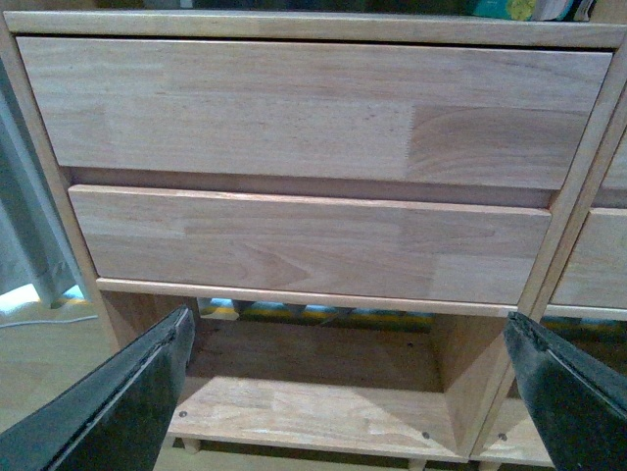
[request] Can you tell how far the spot at pixel <433, 397> is from the camera? Use a full sentence.
[reply] The camera is separated from the spot at pixel <433, 397> by 0.780 m.
[request] Could you estimate how far the spot at pixel <438, 248> is from the camera? Use a full sentence.
[reply] As far as I can tell, the spot at pixel <438, 248> is 0.449 m from the camera.
[request] farther from camera: the spot at pixel <309, 398> or the spot at pixel <367, 91>? Use a full sentence.
[reply] Looking at the spot at pixel <309, 398> and the spot at pixel <367, 91>, the one further back is the spot at pixel <309, 398>.
[request] how far is the spot at pixel <309, 398> from the spot at pixel <424, 28> in real life
Reply in plain English.
[reply] Straight-line distance, the spot at pixel <424, 28> to the spot at pixel <309, 398>: 0.671 m.
